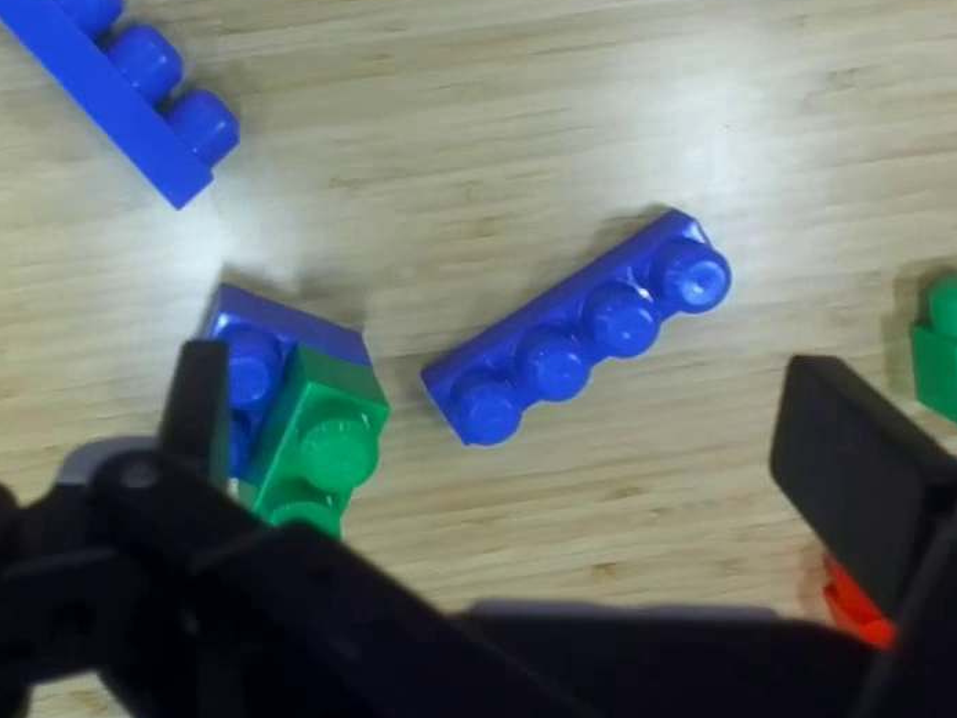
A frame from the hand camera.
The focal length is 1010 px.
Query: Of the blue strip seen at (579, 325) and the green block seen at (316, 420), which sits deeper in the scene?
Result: The blue strip
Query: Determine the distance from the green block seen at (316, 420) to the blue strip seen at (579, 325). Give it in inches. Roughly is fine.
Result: Approximately 5 in
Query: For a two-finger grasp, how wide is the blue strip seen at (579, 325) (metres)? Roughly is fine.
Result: Approximately 0.04 m
